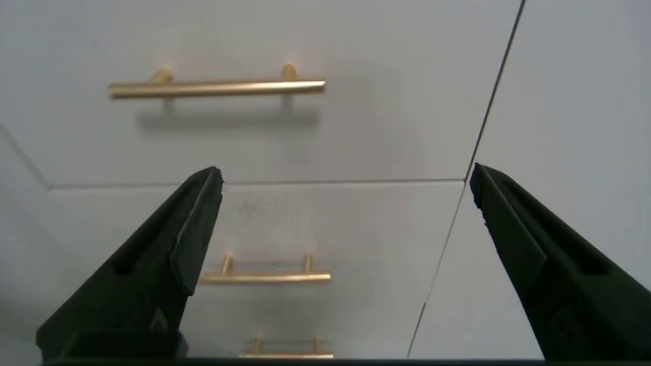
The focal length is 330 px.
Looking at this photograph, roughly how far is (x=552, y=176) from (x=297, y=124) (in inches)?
9.39

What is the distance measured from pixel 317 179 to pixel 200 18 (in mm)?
155

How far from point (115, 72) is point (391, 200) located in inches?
9.77

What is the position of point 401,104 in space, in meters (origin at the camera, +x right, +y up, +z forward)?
(0.058, 0.059, 0.250)

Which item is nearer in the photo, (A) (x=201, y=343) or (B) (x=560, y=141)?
(B) (x=560, y=141)

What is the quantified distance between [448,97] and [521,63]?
0.170 ft

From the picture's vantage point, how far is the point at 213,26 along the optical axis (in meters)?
0.21

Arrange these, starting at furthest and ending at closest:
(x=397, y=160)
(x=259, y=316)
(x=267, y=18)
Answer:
(x=259, y=316)
(x=397, y=160)
(x=267, y=18)

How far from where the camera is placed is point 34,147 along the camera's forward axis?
27.4 cm

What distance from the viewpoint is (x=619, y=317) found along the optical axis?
0.210 ft

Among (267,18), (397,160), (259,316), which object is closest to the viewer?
(267,18)

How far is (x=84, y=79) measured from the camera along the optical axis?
0.23 meters

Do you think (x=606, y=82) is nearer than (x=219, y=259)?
Yes

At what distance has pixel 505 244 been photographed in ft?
0.33

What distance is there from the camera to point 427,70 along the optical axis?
232 millimetres

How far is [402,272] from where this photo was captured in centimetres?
41.0

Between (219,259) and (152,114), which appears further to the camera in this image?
(219,259)

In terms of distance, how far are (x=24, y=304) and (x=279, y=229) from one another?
16.56 inches

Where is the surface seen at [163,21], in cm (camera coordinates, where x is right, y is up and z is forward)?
(-10.1, 10.1, 20.7)

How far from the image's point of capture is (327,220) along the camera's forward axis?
0.34 metres

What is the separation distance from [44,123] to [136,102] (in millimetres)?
82

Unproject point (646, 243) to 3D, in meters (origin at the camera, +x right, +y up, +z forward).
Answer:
(0.368, -0.070, 0.377)

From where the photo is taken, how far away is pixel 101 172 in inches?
11.50
